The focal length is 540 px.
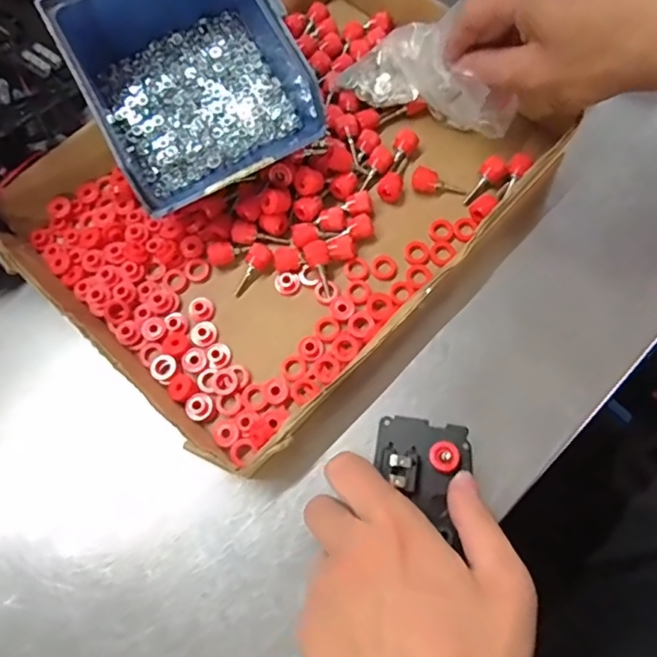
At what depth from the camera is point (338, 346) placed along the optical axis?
0.323 metres

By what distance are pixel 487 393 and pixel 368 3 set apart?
305mm

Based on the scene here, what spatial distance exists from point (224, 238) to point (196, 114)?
0.288 feet

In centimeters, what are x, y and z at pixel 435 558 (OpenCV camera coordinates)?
(4.5, 9.8, 23.1)

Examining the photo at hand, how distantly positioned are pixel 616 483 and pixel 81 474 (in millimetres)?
414

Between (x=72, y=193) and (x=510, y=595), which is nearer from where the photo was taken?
(x=510, y=595)

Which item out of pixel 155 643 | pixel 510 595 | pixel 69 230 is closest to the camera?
pixel 510 595

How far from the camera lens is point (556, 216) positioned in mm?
369

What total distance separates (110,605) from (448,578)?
19.1 centimetres

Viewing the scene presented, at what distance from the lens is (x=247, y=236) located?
343mm

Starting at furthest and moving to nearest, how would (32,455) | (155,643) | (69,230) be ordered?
(69,230), (32,455), (155,643)

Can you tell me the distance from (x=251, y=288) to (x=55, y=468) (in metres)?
0.158

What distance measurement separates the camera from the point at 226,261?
1.113ft

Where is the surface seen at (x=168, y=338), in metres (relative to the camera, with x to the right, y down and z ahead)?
(-0.098, 0.006, 0.330)

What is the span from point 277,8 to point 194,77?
0.082 meters

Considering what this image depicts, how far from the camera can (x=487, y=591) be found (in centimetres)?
22.4

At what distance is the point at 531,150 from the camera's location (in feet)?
1.219

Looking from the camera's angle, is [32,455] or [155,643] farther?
[32,455]

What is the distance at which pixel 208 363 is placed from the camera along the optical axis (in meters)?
0.326

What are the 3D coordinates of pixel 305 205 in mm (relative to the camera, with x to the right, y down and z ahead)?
(-15, -79, 343)

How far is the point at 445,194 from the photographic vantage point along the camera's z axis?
0.359 m

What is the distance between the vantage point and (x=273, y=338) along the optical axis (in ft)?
1.124

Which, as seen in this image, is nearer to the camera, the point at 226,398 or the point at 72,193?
the point at 226,398
